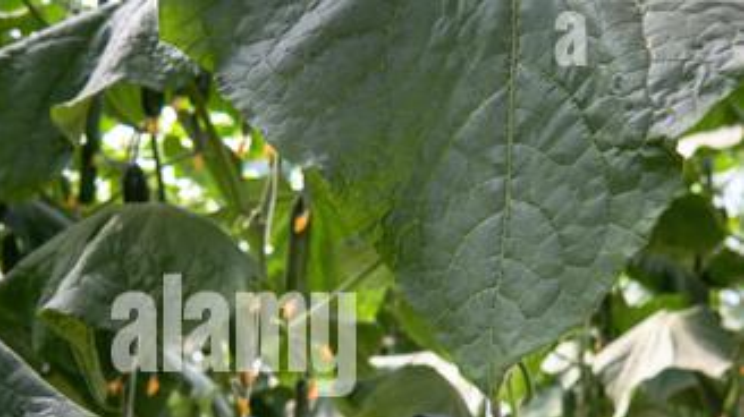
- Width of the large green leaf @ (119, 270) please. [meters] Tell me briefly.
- Around 0.23 meters across.
